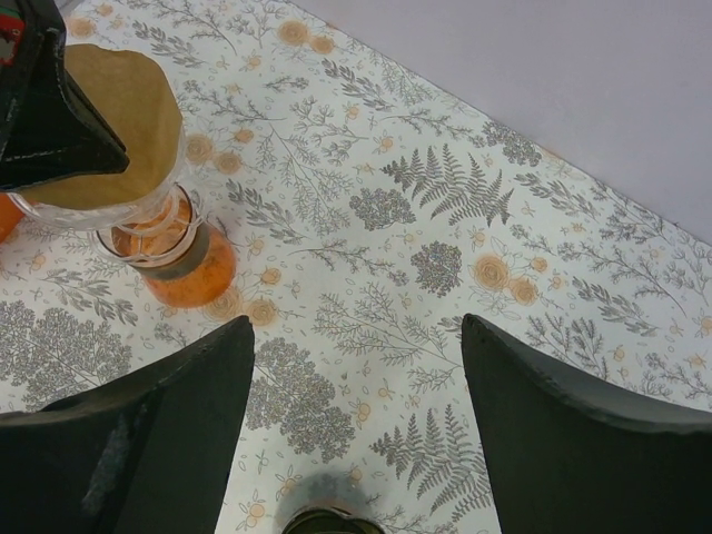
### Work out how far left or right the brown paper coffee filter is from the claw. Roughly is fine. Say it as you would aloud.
five inches to the left

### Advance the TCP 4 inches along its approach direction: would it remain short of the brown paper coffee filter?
yes

